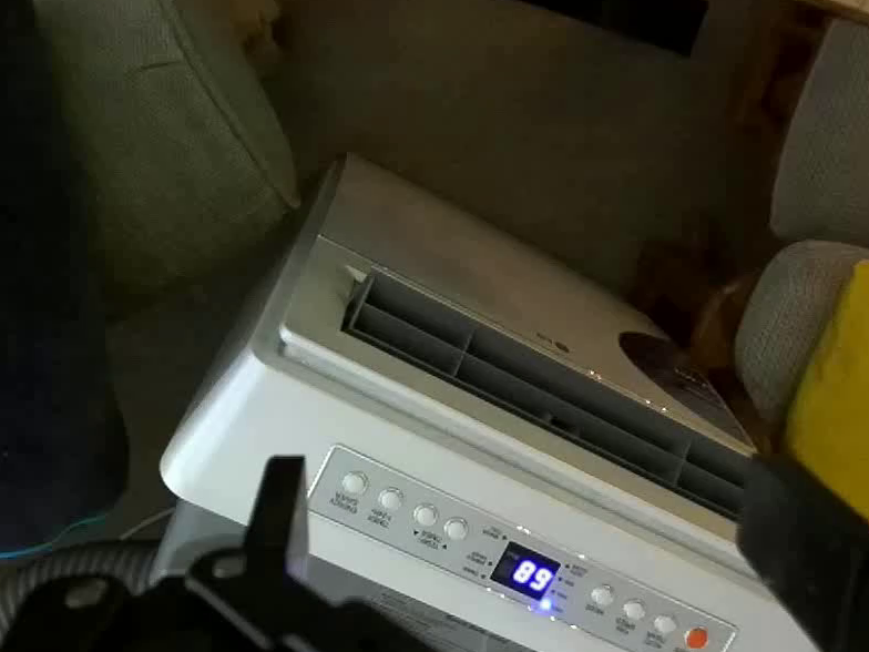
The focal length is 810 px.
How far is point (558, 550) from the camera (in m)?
0.536
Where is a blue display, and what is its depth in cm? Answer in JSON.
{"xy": [527, 569], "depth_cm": 53.7}
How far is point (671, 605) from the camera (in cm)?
55.1
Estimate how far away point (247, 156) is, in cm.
58.8
